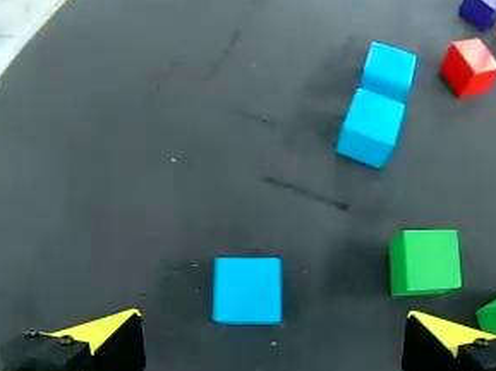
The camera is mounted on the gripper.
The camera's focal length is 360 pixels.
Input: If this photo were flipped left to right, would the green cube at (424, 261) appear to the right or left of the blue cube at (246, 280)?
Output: left
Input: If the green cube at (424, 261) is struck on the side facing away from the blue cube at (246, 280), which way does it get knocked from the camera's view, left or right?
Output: left
